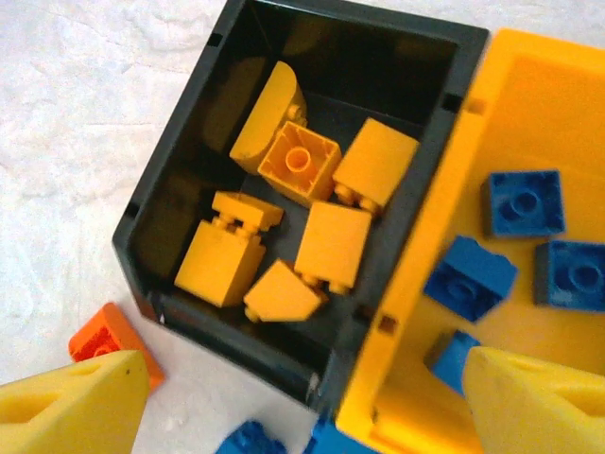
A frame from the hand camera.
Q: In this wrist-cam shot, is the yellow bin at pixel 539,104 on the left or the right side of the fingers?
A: right
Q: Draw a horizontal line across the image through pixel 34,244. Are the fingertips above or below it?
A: below
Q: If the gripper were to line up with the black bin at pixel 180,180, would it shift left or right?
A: left
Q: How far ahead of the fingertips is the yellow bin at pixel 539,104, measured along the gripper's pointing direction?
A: 9.9 cm
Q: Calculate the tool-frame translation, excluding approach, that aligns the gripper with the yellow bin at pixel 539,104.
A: 10.2 cm right, 5.0 cm up
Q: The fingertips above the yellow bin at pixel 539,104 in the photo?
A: no
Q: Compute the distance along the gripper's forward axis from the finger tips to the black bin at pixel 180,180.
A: 10.7 cm
